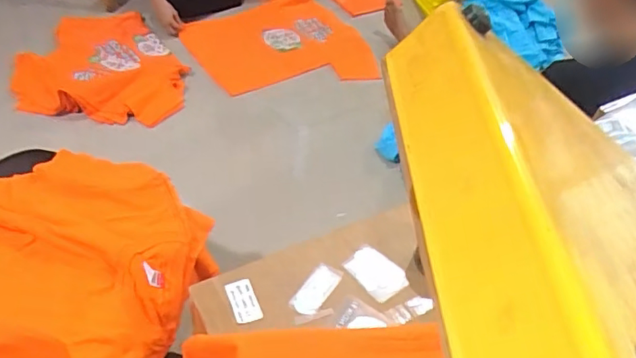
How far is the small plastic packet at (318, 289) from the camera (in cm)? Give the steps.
Opposite edges: (333, 268), (297, 313)
True size ≈ 7.7 cm
Size in the image = √((333 − 297)² + (313 − 268)²) = 58 px
Focal length ≈ 530 px
Depth = focal length × true size / size in the image = 530 × 7.7 / 58 = 70.4 cm
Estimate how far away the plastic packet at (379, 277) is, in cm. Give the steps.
Opposite edges: (356, 250), (397, 293)
True size ≈ 8.4 cm
Size in the image = √((397 − 356)² + (293 − 250)²) = 59 px
Depth = focal length × true size / size in the image = 530 × 8.4 / 59 = 75.5 cm
